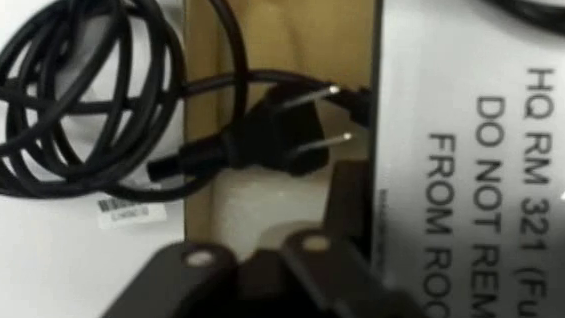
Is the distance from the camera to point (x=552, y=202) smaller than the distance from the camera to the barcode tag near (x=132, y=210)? Yes
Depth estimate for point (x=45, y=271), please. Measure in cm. 31.0 centimetres
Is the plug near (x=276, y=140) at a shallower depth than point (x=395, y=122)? No
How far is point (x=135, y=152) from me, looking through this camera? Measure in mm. 251 millimetres
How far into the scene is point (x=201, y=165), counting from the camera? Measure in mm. 265 millimetres
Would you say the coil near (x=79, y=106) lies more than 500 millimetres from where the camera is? No
